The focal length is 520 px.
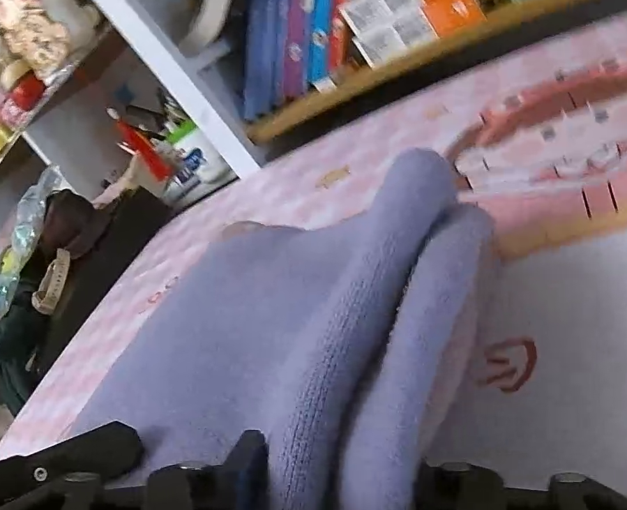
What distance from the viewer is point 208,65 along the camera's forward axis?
66.7 centimetres

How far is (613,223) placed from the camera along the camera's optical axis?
20.6 centimetres

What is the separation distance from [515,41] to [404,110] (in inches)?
6.00

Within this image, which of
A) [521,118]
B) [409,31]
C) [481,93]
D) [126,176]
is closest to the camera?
[521,118]

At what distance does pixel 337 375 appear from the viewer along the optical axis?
11.3 cm

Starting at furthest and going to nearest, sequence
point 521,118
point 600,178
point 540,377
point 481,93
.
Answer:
point 481,93
point 521,118
point 600,178
point 540,377

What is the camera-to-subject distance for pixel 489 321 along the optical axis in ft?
0.682

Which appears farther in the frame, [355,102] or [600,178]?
[355,102]

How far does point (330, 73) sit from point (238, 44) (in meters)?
0.166

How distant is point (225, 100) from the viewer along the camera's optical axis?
2.295ft

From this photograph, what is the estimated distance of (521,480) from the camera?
0.464 ft

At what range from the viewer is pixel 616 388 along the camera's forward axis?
0.145 meters

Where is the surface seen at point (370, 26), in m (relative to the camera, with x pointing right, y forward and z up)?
(0.062, 0.546, 0.258)

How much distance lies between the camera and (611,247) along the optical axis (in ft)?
0.645

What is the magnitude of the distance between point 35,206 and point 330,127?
0.440 meters

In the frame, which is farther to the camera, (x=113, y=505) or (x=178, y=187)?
(x=178, y=187)

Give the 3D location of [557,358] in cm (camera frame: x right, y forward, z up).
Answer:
(8.8, 17.1, -3.6)

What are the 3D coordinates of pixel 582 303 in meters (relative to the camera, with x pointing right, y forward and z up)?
(0.104, 0.183, -0.017)

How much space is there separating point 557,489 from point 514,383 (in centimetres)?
10.5

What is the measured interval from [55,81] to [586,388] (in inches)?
34.91

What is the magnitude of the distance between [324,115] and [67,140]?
1.856ft

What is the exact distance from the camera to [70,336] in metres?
0.649

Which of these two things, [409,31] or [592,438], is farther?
[409,31]
